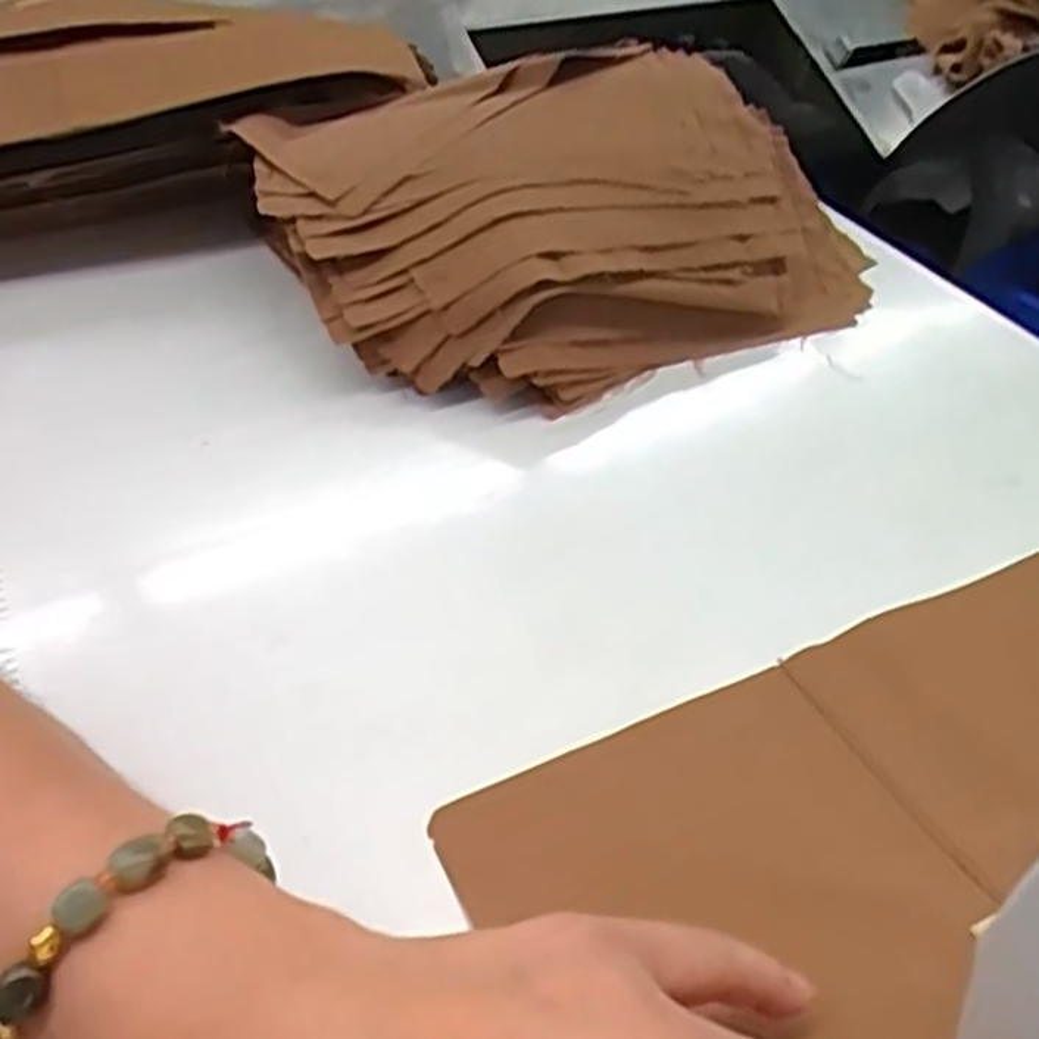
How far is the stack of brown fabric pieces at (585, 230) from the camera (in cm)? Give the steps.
Edge pixels: (302, 283), (807, 181)
True span ≈ 25.6 cm
Apparent span = √((807 − 302)² + (283 − 181)²) = 515 px
Focal length ≈ 960 px
Depth = focal length × true span / apparent span = 960 × 25.6 / 515 = 47.7 cm
